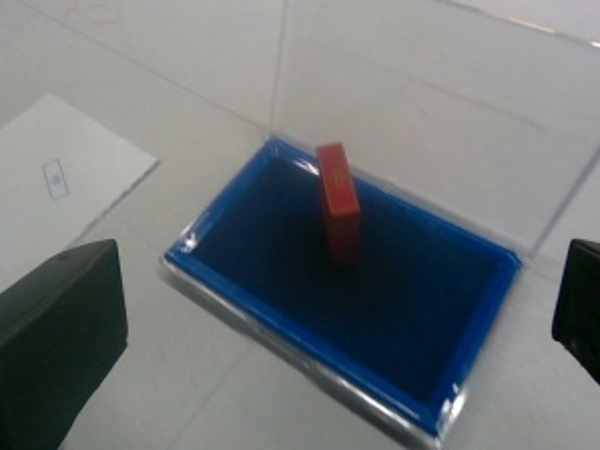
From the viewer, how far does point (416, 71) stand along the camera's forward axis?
10.11 inches

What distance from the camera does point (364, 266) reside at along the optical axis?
18.7 cm

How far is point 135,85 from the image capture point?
11.12 inches

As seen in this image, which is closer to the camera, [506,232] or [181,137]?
[506,232]

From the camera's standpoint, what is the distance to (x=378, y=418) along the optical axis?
6.65 inches

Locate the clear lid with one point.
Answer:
(456, 117)

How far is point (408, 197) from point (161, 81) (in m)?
0.176

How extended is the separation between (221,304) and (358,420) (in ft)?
0.252

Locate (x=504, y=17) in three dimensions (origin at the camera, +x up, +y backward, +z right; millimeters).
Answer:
(139, -292, 137)

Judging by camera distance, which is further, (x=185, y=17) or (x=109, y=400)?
(x=185, y=17)

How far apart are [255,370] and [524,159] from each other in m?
0.172

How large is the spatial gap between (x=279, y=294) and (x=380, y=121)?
0.122 m

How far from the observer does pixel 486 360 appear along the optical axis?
178 millimetres

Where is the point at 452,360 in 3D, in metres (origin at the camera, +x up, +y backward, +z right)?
(-0.051, -0.164, 0.058)

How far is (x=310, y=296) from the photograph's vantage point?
181mm

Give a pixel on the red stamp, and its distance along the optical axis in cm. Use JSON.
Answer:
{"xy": [338, 201], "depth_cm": 15.4}

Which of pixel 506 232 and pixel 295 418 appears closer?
pixel 295 418

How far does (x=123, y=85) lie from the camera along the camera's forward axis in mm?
283

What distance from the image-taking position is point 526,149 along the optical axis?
230mm
